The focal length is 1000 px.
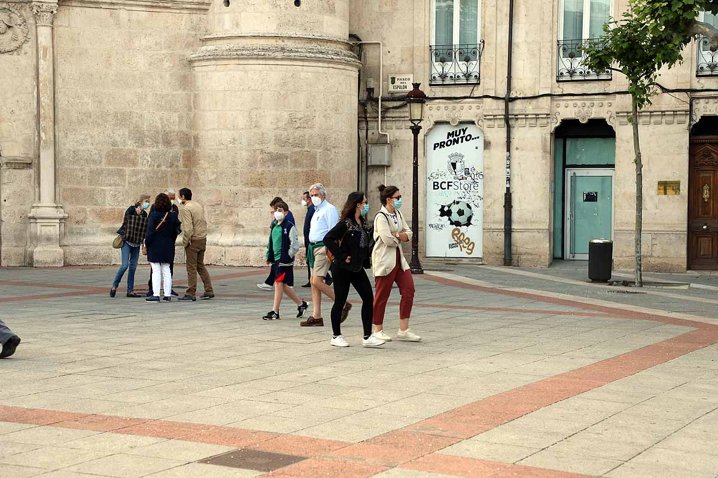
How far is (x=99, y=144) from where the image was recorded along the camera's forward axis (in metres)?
22.2

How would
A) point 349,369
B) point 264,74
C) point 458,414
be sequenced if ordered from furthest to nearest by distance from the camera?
point 264,74 > point 349,369 > point 458,414

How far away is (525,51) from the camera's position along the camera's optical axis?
23078 millimetres

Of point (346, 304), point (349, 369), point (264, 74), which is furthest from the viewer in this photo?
point (264, 74)

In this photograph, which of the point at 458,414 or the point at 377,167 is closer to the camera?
the point at 458,414

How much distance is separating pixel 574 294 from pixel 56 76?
1227 cm

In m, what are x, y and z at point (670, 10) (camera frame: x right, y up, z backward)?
(4.18, 3.07, -13.37)

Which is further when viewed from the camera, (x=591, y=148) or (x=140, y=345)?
(x=591, y=148)

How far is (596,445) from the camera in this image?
625 cm

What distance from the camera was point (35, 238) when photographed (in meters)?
21.5

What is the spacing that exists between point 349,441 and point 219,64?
16.9m

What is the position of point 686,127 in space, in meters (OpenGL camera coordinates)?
(7.20, 2.45, -21.89)

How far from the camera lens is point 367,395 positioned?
7859 millimetres

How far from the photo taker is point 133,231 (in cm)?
1588

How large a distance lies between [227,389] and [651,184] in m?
16.1

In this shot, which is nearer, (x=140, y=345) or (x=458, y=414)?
(x=458, y=414)

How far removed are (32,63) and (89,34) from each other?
1403mm

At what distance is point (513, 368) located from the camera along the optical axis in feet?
30.0

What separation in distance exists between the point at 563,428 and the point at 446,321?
6.06 meters

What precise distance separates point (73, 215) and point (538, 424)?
56.0 feet

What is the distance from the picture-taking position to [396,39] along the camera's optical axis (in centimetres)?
2406

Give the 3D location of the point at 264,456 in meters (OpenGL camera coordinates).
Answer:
(-0.57, -1.31, -5.98)

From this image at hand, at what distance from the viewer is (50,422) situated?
22.4 feet
